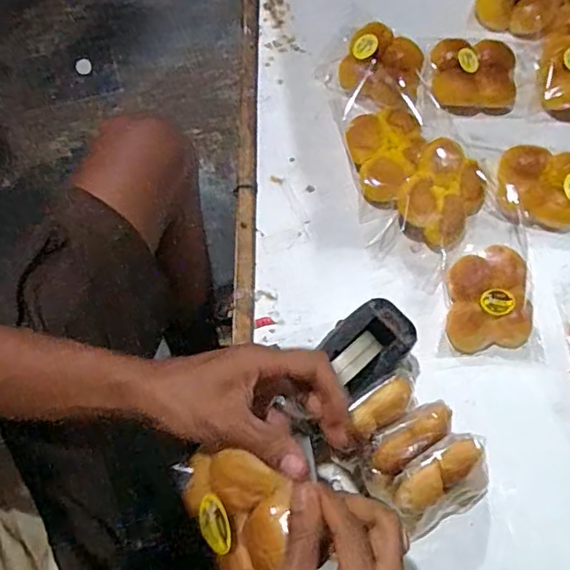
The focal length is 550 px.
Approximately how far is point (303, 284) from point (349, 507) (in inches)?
14.91

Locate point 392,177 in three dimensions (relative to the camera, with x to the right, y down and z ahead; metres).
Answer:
(0.141, -0.141, 0.718)

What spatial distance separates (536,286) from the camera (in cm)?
69.6

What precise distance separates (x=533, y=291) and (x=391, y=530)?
1.506ft

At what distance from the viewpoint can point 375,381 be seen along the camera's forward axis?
0.558 meters

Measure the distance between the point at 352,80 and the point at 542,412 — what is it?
502mm

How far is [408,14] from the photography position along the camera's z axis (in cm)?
85.3

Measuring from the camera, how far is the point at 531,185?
0.713m

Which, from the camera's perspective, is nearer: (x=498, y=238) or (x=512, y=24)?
(x=498, y=238)

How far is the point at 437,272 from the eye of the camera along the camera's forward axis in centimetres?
68.8

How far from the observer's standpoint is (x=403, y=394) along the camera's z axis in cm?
55.6

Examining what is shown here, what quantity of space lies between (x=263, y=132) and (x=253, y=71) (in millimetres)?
91

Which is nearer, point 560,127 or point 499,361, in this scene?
point 499,361

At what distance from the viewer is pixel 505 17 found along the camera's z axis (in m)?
0.811

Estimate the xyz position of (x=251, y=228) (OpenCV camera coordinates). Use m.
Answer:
(-0.044, -0.073, 0.707)

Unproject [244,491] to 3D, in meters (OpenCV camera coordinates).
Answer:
(-0.027, 0.140, 0.371)

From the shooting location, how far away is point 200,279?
27.03 inches

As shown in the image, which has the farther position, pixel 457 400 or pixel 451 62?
pixel 451 62

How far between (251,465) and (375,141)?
491 millimetres

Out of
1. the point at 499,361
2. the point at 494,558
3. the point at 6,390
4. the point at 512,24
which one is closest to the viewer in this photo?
the point at 6,390

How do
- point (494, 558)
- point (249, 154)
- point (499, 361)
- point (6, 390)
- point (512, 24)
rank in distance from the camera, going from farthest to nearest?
point (512, 24) → point (249, 154) → point (499, 361) → point (494, 558) → point (6, 390)

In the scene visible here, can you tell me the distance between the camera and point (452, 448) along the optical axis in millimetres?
539

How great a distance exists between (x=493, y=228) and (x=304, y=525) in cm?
51.9
